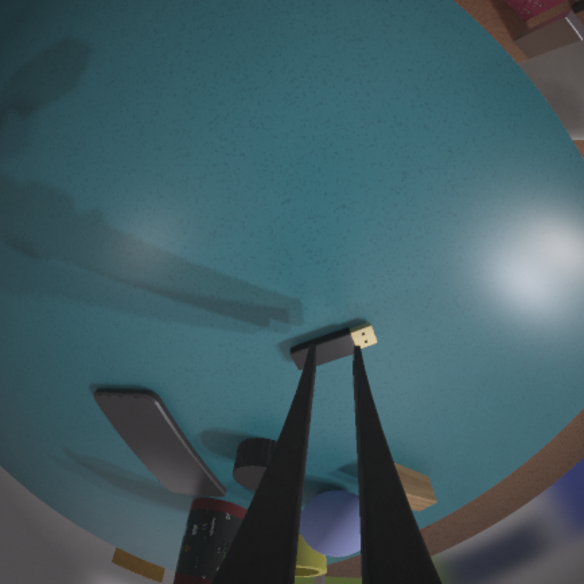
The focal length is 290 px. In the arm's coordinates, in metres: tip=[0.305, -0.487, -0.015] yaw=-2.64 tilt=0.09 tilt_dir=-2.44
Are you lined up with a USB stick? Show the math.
USB stick: at (334, 345)
Spot straight below the gripper: (331, 330)
Error right in the image ~ 0.002 m
Error up in the image ~ -0.005 m
Image right, in the arm's axes = (cos(yaw), sin(yaw)) = (cos(-2.64), sin(-2.64)) = (-0.877, -0.481)
Image up, in the arm's axes = (-sin(yaw), cos(yaw)) = (0.481, -0.877)
Move = error right * image right + error up * image up = 0.002 * (-0.877, -0.481) + (-0.005) * (0.481, -0.877) = (-0.004, 0.003) m
New position = tip + move = (0.305, -0.487) + (-0.004, 0.003) = (0.301, -0.484) m
Length of the move = sqrt((-0.004)**2 + 0.003**2) = 0.005 m
Lined up (within 0.02 m)? 0.005 < 0.02, so yes
